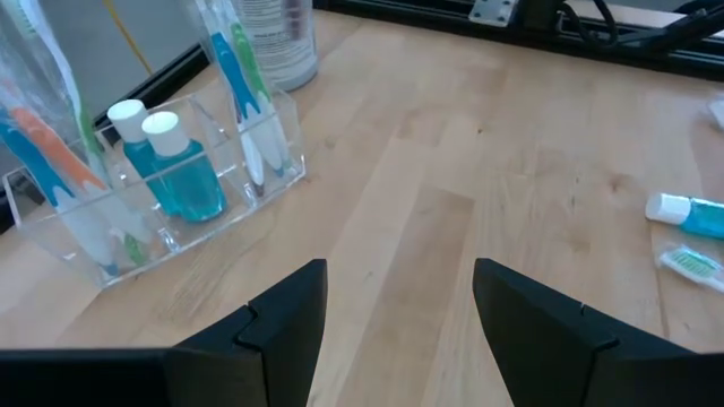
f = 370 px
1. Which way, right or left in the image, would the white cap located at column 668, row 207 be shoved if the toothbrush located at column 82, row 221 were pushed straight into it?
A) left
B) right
B
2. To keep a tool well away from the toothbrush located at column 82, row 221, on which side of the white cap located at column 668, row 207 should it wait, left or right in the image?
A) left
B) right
B
